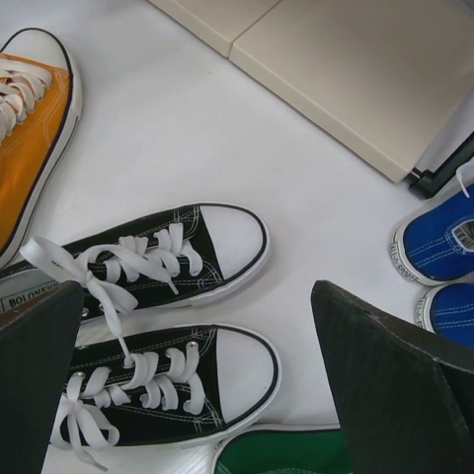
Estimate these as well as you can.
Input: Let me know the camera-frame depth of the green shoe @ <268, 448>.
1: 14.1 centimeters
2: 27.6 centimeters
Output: 2
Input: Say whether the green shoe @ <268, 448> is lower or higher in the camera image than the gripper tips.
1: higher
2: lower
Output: 2
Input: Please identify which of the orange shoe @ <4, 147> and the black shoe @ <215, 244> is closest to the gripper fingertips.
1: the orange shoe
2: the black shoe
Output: 2
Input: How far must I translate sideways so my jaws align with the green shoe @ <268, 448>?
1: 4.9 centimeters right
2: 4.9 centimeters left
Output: 1
